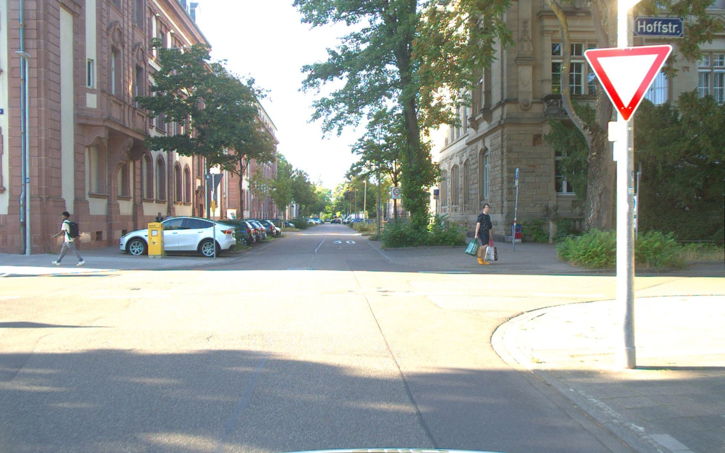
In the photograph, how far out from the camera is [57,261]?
19842 mm

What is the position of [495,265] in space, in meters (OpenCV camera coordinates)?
(4.10, 1.33, 19.71)

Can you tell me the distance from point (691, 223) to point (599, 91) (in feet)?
23.7

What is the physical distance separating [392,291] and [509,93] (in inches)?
842

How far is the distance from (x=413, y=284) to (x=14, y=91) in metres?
18.3

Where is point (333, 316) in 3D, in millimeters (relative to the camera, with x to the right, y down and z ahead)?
(-539, 1393, 9557)

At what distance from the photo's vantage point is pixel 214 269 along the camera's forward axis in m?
18.7

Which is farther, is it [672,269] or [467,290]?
[672,269]

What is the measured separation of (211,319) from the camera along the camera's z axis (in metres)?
9.23

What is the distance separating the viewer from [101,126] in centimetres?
2710

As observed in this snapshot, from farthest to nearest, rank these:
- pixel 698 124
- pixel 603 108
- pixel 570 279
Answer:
pixel 698 124 → pixel 603 108 → pixel 570 279

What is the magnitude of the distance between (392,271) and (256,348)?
10.4 metres

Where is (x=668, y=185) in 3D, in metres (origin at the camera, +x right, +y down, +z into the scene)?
(11.56, -1.39, 23.54)

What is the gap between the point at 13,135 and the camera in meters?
23.4

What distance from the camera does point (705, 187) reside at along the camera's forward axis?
24.5 m

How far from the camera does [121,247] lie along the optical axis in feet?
98.3

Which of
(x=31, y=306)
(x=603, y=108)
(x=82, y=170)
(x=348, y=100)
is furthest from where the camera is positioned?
(x=348, y=100)

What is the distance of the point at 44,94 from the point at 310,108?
38.5 feet

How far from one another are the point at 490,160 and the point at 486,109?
8.92 ft

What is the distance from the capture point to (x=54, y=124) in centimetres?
2403

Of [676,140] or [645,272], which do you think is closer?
[645,272]

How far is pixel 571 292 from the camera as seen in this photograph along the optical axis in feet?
42.6
